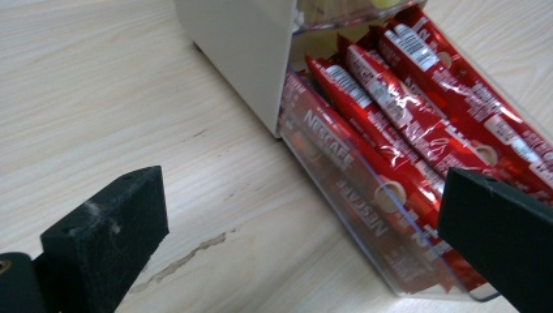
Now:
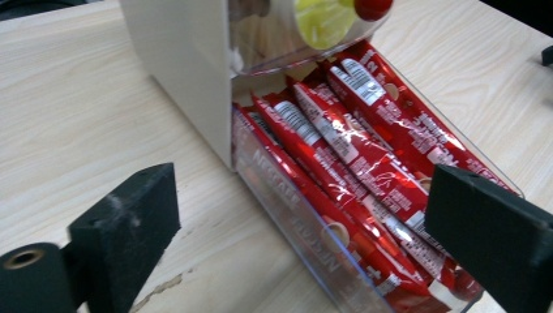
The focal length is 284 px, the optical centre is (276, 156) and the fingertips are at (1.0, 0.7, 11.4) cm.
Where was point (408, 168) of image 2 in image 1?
[464, 135]
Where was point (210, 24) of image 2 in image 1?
out of view
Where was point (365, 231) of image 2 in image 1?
[421, 193]
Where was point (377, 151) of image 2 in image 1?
[432, 117]
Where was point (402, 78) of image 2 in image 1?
[455, 47]
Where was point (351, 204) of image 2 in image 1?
[405, 166]
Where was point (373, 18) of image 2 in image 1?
out of view
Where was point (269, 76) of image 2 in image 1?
[323, 37]
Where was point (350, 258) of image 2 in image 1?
[406, 217]
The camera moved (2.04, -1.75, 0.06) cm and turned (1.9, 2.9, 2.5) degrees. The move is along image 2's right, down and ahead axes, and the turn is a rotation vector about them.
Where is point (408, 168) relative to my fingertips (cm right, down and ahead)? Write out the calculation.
Same point in image 1: (464, 135)
Lens distortion: small
Corrected for the turn = (464, 135) rotated by (-1.9, -2.9, -2.5) degrees = (443, 137)
Shift in x = 443 - 408 = 35 px
Pixels from centre = 443 - 276 = 167 px
Depth = (focal length * move right - pixels from centre * move ahead) / shift = (284 * 2.04 - 167 * 0.06) / 35 = (579.36 - 10.02) / 35 = 569.34 / 35 = 16.3 cm
Right of the camera = (x - centre x) * depth / focal length = (408 - 276) * 16.3 / 284 = 7.6 cm
Down from the camera = (y - centre y) * depth / focal length = (168 - 156) * 16.3 / 284 = 0.7 cm
Offset = (right, down, depth) - fingertips = (7.6, 0.7, 16.3) - (1.0, 0.7, 11.4) = (6.6, 0.0, 4.9) cm
Between the fingers? no
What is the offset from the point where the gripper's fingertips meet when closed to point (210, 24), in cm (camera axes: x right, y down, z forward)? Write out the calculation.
Same point in image 1: out of view, so can't triangulate
Estimated depth: about 12.5 cm
Right of the camera = (x - centre x) * depth / focal length = (210 - 276) * 12.5 / 284 = -2.9 cm
Down from the camera = (y - centre y) * depth / focal length = (24 - 156) * 12.5 / 284 = -5.8 cm
Offset = (right, down, depth) - fingertips = (-2.9, -5.8, 12.5) - (1.0, 0.7, 11.4) = (-3.9, -6.5, 1.1) cm
Between the fingers? no
